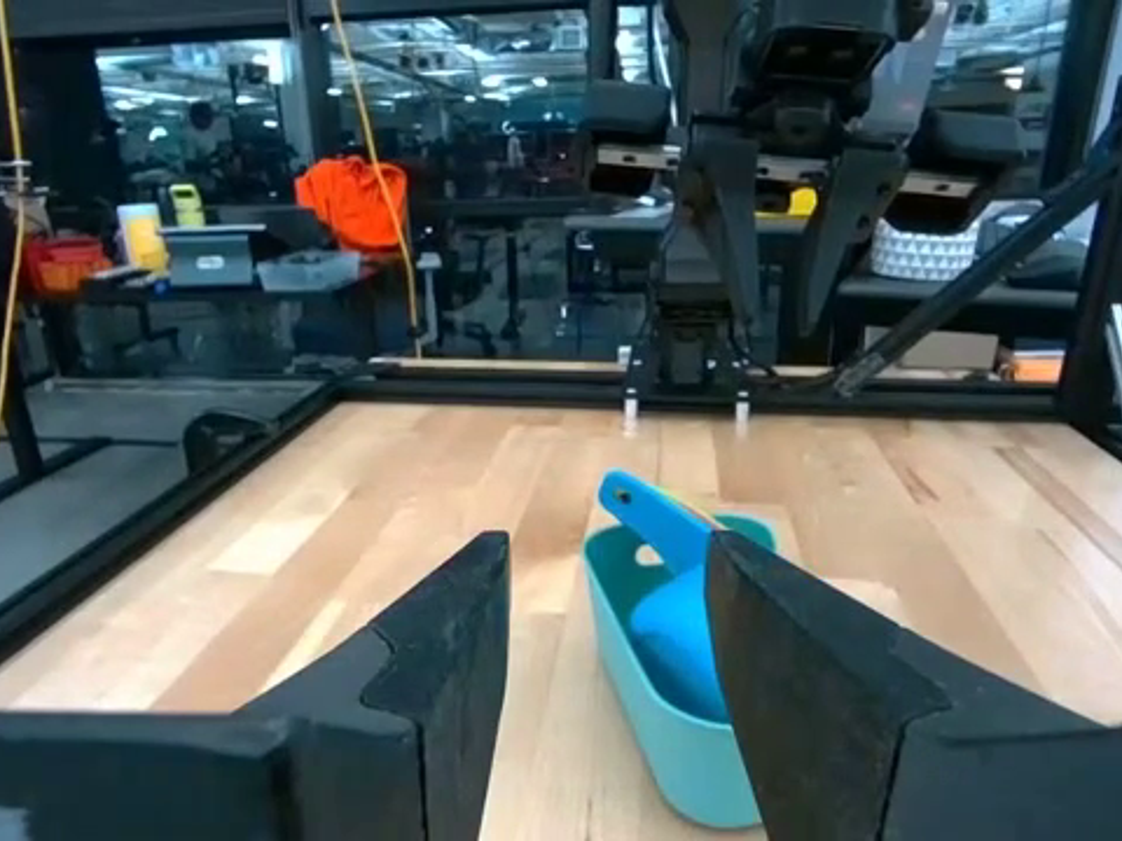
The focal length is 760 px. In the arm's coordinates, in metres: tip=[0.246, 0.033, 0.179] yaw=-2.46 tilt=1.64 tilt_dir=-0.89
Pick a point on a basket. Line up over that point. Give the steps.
Basket: pixel (672, 765)
Where the gripper would land: below the picture
Gap right in the picture ≈ 0.041 m
Gap up in the picture ≈ 0.134 m
Picture right, in the arm's axes = (cos(yaw), sin(yaw)) = (cos(-2.46), sin(-2.46)) = (-0.777, -0.630)
Picture up, in the arm's axes = (-sin(yaw), cos(yaw)) = (0.630, -0.777)
Move = gap right × picture right + gap up × picture up = 0.041 × (-0.777, -0.630) + 0.134 × (0.630, -0.777) = (0.053, -0.130) m
New position = tip + move = (0.246, 0.033) + (0.053, -0.130) = (0.299, -0.097) m
Length of the move = √(0.053² + (-0.130)²) = 0.140 m
Already lined up (within 0.02 m)? 0.140 ≥ 0.02, so no
